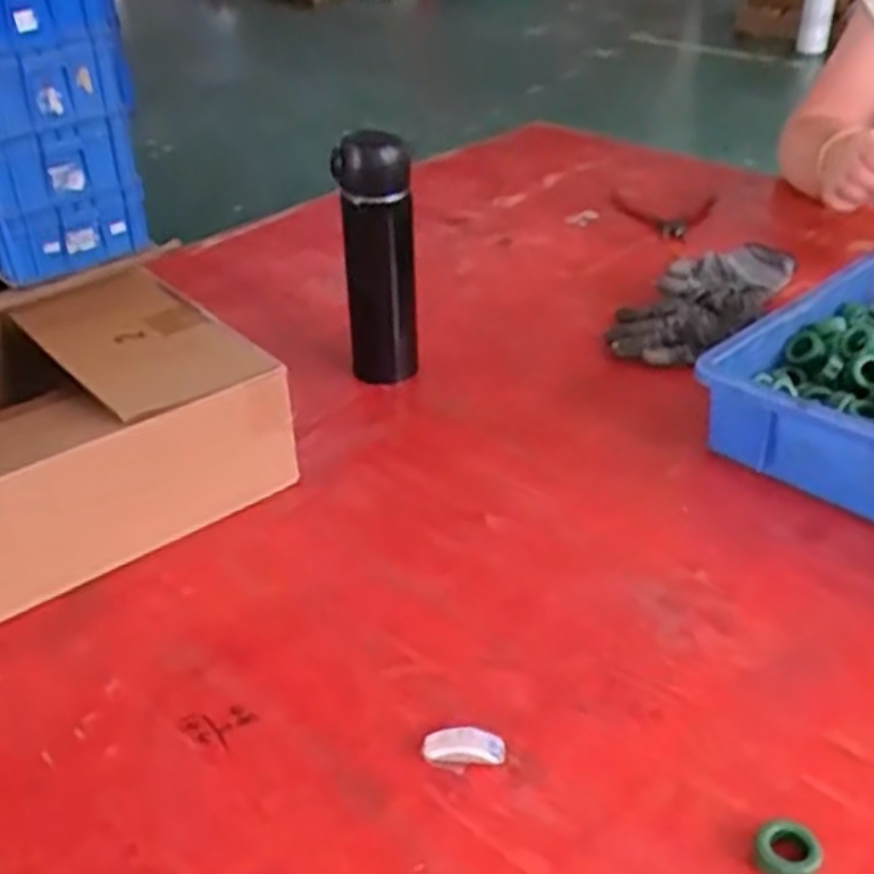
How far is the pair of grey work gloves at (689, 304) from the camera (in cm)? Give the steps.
Opposite edges: (617, 358), (777, 249)
True size across the view ≈ 19.2 cm
Apparent size = √((777 - 617)² + (358 - 249)²) = 194 px
Focal length ≈ 1000 px
Depth = focal length · true size / apparent size = 1000 · 19.2 / 194 = 99.0 cm
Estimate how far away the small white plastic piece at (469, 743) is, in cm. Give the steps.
Opposite edges: (421, 745), (506, 747)
True size across the view ≈ 4.8 cm
Apparent size = √((506 - 421)² + (747 - 745)²) = 85 px
Depth = focal length · true size / apparent size = 1000 · 4.8 / 85 = 56.5 cm
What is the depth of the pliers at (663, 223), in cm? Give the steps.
Opposite edges: (609, 199), (717, 201)
True size across the view ≈ 13.0 cm
Apparent size = √((717 - 609)² + (201 - 199)²) = 108 px
Depth = focal length · true size / apparent size = 1000 · 13.0 / 108 = 120.4 cm
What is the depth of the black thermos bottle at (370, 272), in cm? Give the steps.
Opposite edges: (368, 129), (378, 384)
True size across the view ≈ 22.7 cm
Apparent size = √((378 - 368)² + (384 - 129)²) = 255 px
Depth = focal length · true size / apparent size = 1000 · 22.7 / 255 = 89.0 cm
